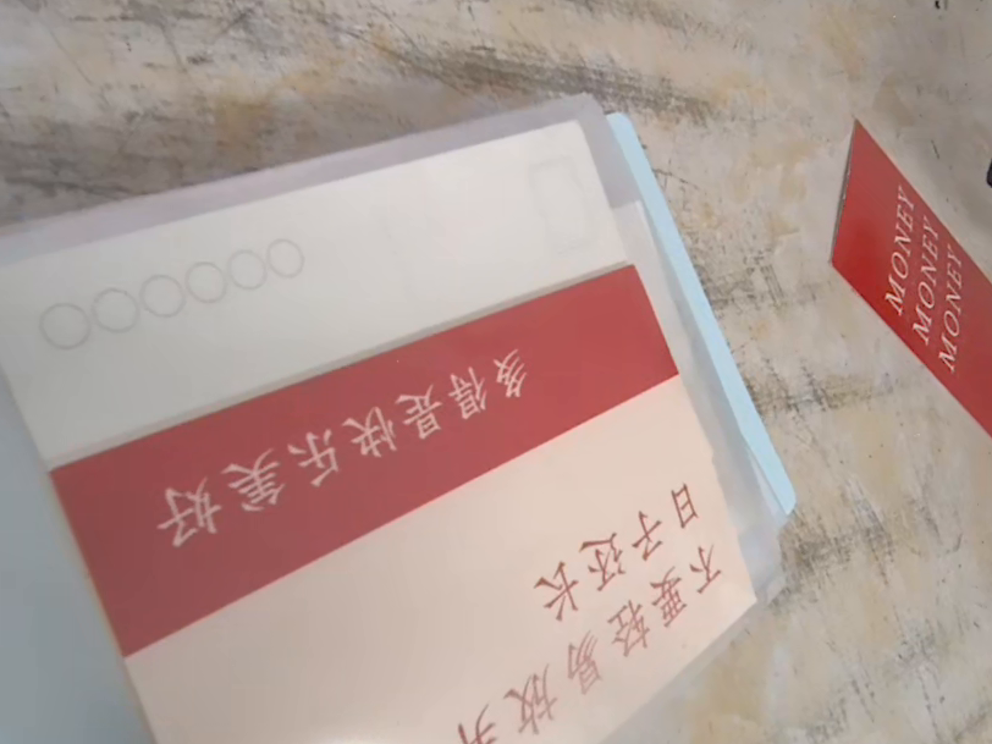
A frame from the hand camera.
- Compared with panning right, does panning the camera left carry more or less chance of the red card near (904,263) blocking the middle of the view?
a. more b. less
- b
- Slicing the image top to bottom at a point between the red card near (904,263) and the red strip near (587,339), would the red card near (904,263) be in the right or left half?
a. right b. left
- a
